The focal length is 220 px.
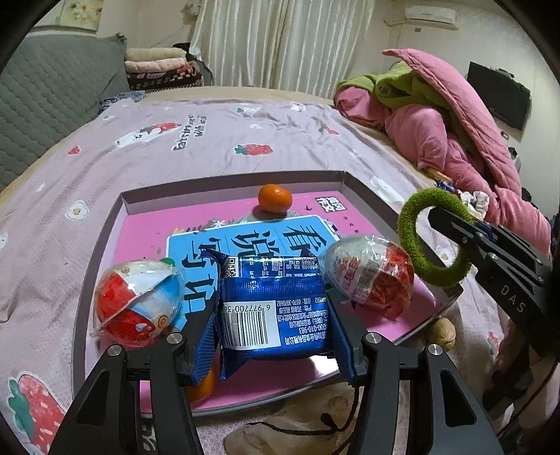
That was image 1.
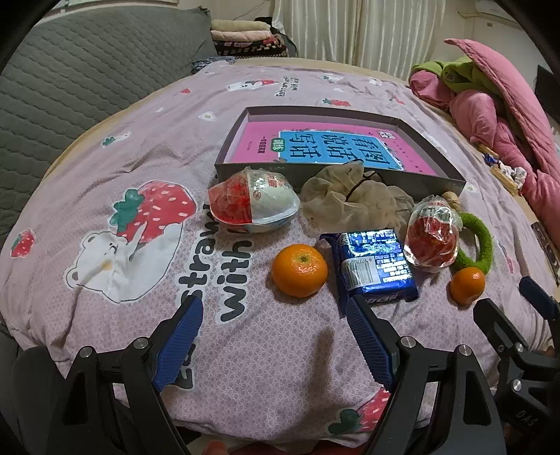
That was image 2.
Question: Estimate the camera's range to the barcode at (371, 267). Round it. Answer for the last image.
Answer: 14 centimeters

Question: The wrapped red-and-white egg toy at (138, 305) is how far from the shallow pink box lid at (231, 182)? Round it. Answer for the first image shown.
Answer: 19 centimeters

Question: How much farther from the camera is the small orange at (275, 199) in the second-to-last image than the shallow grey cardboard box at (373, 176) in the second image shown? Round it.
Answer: 4 centimeters

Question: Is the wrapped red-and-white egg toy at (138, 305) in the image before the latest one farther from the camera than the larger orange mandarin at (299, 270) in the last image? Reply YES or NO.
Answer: NO

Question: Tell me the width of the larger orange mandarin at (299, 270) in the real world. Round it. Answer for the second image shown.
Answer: 4 centimeters

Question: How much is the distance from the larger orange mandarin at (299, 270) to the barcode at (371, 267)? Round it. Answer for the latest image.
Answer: 5 centimeters

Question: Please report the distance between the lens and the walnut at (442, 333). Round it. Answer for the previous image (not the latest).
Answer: 12 centimeters

